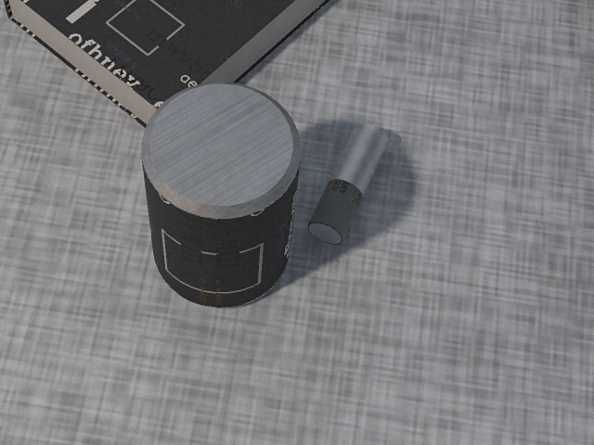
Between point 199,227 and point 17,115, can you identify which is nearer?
point 199,227

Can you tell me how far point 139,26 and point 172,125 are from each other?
0.464 feet

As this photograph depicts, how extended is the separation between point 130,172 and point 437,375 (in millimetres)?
205

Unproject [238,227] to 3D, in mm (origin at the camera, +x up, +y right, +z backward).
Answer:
(-2, -27, -514)

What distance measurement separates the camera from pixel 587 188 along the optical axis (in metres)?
0.647

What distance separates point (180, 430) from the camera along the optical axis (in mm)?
566

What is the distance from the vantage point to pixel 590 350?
0.600 metres

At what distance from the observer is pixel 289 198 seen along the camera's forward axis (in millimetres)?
527

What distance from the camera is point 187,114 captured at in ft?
1.718

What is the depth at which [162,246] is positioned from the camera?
0.558 metres

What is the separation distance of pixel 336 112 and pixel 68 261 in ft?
0.586

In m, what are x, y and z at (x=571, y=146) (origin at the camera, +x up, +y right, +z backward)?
(0.044, 0.161, -0.659)

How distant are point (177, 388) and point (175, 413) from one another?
0.51 inches

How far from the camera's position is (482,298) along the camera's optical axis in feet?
2.001

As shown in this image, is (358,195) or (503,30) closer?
(358,195)

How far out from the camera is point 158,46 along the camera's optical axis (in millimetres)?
635
